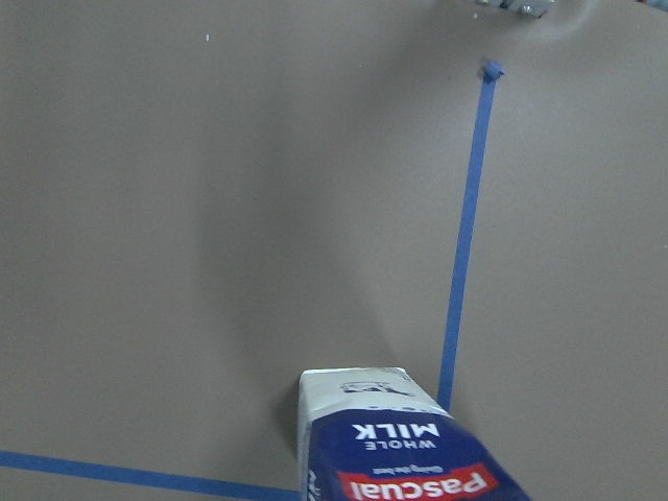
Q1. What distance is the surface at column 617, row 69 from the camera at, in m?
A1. 0.370 m.

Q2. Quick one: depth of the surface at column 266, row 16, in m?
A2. 0.347 m.

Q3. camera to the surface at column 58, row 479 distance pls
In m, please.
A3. 0.323 m.

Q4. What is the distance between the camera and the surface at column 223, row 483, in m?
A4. 0.332 m.

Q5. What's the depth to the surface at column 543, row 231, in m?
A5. 0.361 m.

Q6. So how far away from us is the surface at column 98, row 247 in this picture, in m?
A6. 0.331 m.

